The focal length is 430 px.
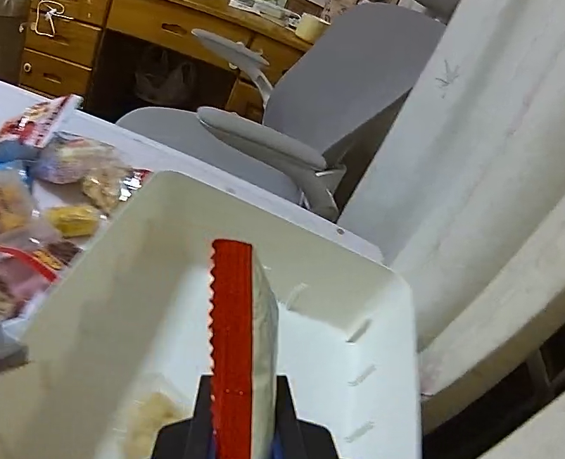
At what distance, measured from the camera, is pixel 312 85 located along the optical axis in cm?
98.7

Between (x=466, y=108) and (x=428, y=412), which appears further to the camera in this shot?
(x=466, y=108)

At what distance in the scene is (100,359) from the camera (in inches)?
11.33

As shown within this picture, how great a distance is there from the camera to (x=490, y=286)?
0.984 feet

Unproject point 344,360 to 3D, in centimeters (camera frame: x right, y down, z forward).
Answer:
(6.0, 12.3, 39.2)

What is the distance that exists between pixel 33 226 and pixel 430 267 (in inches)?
14.47

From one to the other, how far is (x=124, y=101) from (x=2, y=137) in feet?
4.714

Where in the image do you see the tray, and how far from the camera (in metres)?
(72, 355), 0.276 metres

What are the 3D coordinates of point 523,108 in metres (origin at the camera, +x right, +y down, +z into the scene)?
(0.243, -0.127, 0.373)

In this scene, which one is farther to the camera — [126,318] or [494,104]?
[494,104]

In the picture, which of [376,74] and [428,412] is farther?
[376,74]

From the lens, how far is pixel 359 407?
336 millimetres

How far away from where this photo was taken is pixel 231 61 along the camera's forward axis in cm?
112.8

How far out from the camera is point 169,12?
121.2 cm

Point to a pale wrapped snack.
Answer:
(150, 418)

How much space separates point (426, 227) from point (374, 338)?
17.2 centimetres

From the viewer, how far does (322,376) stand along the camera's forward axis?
14.46 inches

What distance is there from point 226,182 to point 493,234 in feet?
1.120

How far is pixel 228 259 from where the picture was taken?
88 millimetres
